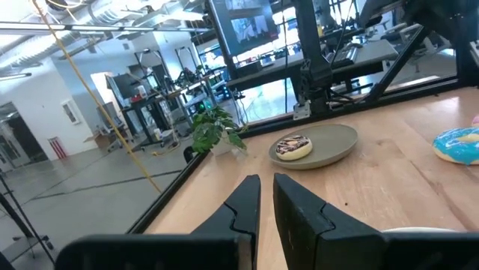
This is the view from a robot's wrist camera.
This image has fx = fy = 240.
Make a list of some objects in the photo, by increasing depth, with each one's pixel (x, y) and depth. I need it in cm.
blue frosted donut: [461, 145]; 35.4 cm
standing desk: [393, 178]; 37.5 cm
chocolate frosted donut: [295, 147]; 53.5 cm
green plate: [332, 143]; 54.1 cm
green potted plant: [214, 130]; 68.4 cm
standing desk: [370, 58]; 103.9 cm
black monitor: [244, 25]; 130.1 cm
standing desk: [178, 95]; 418.2 cm
standing desk: [161, 121]; 418.6 cm
black monitor: [123, 82]; 418.8 cm

